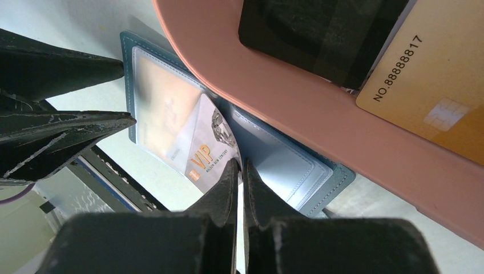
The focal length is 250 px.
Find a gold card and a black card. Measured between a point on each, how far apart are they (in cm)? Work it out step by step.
Gold card: pixel (434, 85), depth ≈ 8.0 cm
Black card: pixel (319, 29), depth ≈ 8.7 cm
Difference in the image plane ≈ 4.2 cm
Depth difference = 8.7 - 8.0 = 0.7 cm
Total distance = √(difference in the image plane² + depth difference²) = √(4.2² + 0.7²) = 4.3 cm
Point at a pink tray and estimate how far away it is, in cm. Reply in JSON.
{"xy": [319, 109], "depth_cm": 9.1}
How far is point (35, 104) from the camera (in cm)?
18.1
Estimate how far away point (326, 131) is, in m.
0.082
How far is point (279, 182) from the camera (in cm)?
14.4
